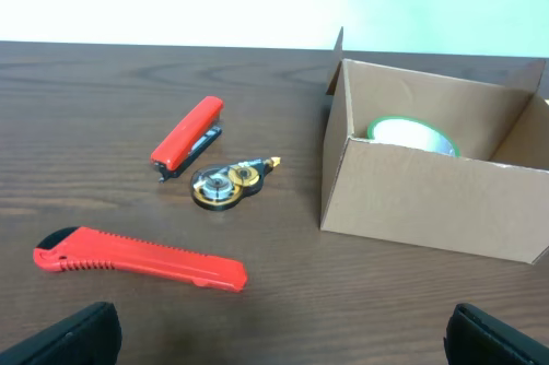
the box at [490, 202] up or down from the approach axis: down
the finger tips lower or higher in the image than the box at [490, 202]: lower
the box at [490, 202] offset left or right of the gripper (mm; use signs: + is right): 156
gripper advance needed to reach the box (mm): 163
